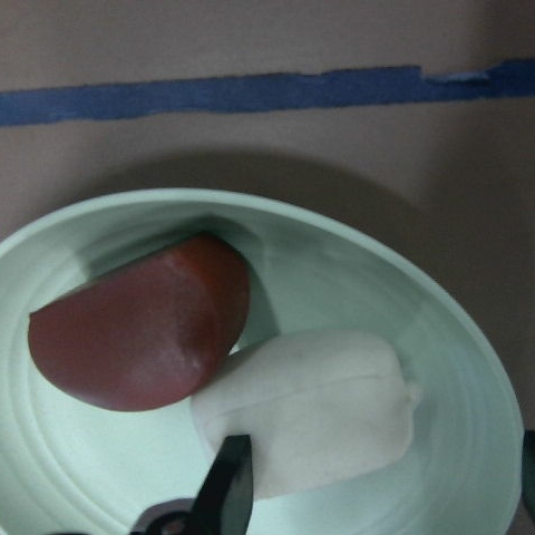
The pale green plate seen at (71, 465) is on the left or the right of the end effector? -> Going by the photo, left.
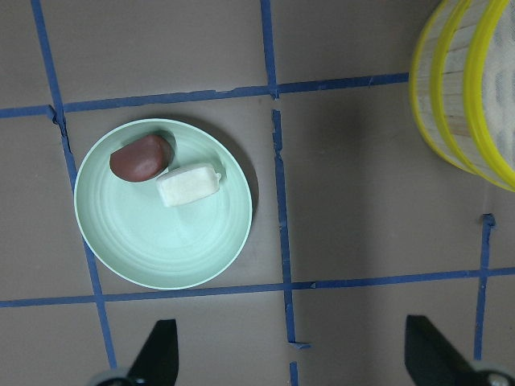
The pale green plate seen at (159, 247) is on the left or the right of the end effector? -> Going by the photo, left.
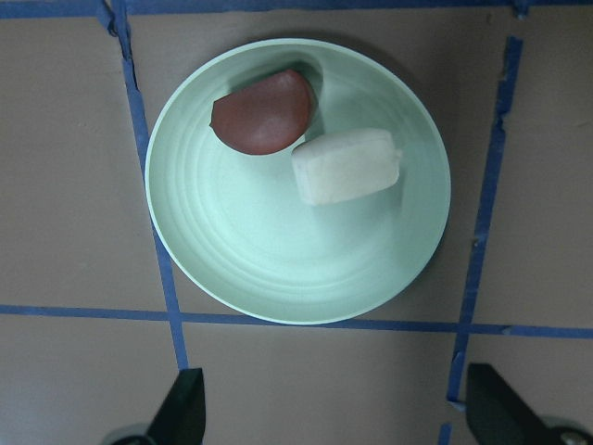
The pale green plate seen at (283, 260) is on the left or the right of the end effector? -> Going by the photo, left.
